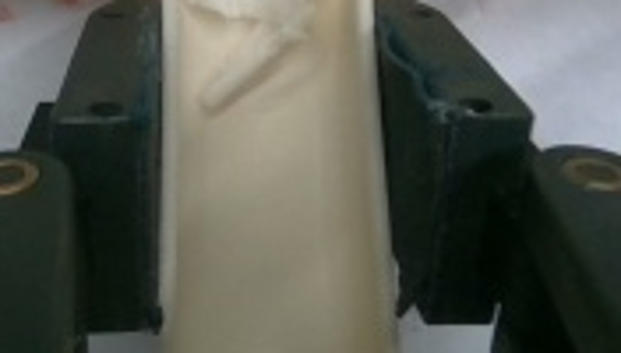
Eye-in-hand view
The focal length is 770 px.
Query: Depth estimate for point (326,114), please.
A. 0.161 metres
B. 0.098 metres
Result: B
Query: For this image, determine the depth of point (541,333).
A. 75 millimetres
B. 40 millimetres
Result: A
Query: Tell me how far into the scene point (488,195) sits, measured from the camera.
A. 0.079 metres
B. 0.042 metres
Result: A
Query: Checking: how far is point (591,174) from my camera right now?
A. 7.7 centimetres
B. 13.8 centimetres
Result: A
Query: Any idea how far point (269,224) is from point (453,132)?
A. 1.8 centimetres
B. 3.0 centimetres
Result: B
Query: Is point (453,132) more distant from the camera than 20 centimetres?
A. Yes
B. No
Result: B
